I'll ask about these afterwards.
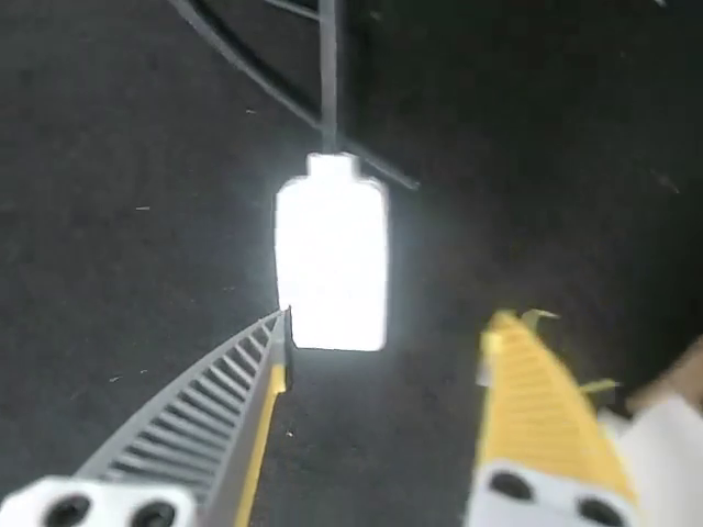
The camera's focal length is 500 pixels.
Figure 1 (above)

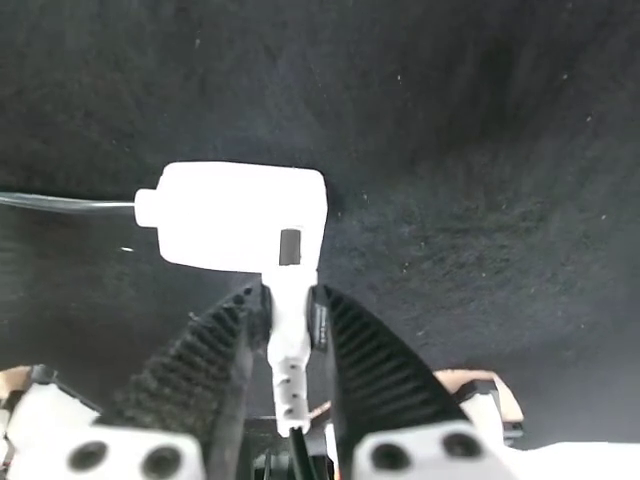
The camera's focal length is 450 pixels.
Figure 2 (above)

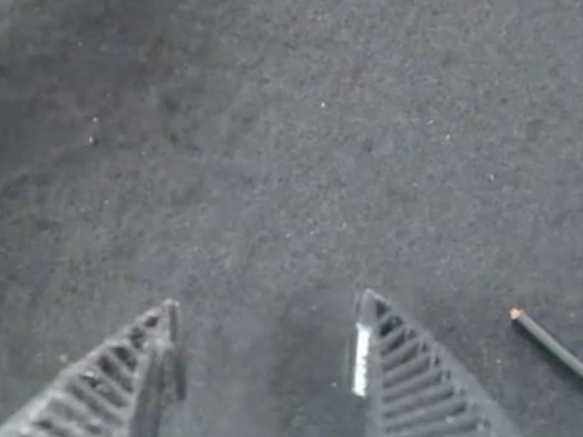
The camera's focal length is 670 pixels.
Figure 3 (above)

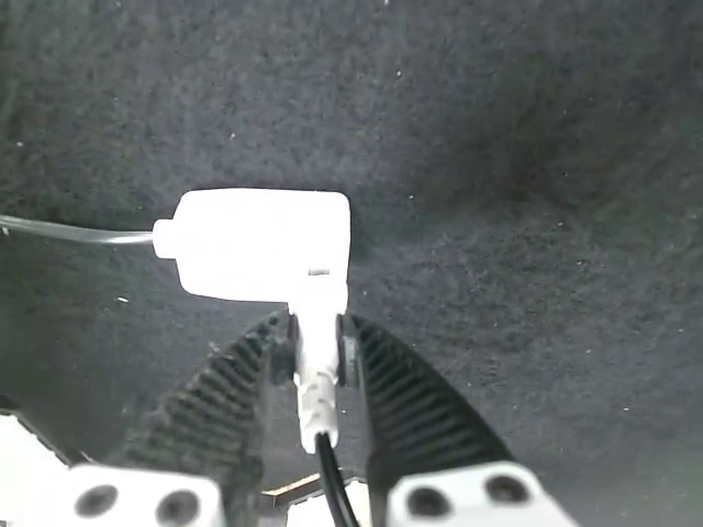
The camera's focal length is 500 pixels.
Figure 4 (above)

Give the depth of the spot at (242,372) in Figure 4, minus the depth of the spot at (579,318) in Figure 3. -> -5.8 centimeters
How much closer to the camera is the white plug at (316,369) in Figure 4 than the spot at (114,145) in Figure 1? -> 3.2 centimeters
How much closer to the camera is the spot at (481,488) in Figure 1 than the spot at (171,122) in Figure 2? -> 5.4 centimeters
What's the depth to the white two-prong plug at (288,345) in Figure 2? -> 12.7 centimeters
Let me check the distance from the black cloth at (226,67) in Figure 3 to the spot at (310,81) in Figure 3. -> 2.2 centimeters
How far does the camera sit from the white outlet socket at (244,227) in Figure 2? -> 13.3 centimeters
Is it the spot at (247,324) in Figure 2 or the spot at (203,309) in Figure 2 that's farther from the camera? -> The spot at (203,309) in Figure 2
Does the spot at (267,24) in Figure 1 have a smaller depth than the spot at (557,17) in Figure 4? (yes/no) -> No
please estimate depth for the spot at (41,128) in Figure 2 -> 12.8 centimeters
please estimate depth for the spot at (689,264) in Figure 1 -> 14.2 centimeters
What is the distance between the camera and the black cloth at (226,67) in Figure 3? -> 17.3 centimeters
